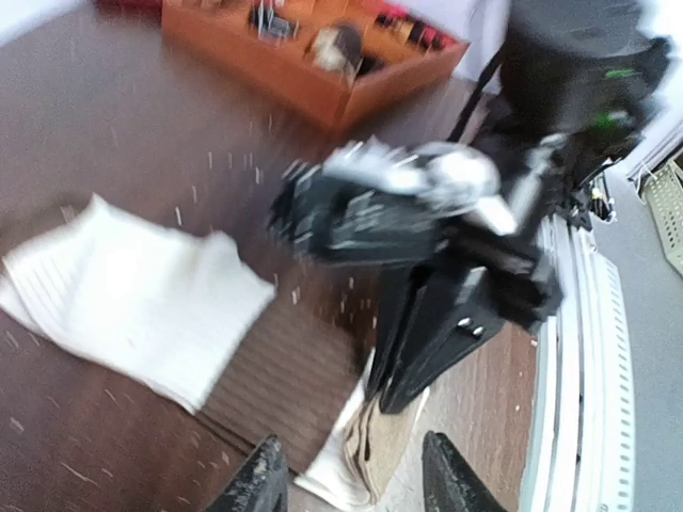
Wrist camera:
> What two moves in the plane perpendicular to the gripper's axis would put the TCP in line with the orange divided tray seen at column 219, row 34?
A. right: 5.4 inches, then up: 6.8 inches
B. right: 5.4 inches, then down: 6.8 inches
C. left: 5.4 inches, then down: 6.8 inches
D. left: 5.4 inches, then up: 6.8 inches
D
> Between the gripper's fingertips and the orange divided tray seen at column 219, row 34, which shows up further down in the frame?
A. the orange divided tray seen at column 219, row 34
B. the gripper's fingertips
B
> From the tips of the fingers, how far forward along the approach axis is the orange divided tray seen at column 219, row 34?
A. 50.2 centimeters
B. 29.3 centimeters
B
